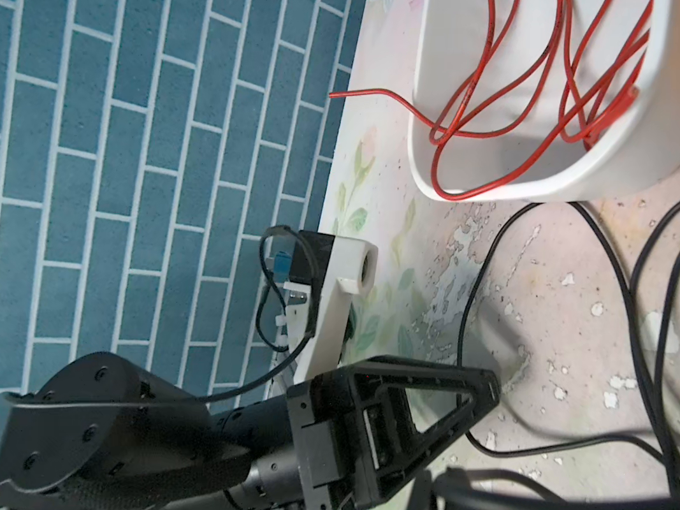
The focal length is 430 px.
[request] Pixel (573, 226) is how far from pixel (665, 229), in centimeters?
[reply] They're about 5.1 centimeters apart.
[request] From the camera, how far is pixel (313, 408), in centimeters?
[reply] Its depth is about 22.4 centimeters.
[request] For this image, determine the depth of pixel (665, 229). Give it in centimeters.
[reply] Estimated at 16.6 centimeters.
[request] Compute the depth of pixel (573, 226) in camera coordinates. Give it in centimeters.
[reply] About 21.4 centimeters.
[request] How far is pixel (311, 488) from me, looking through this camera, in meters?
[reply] It's 0.216 meters away.
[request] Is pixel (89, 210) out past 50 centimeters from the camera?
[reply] yes
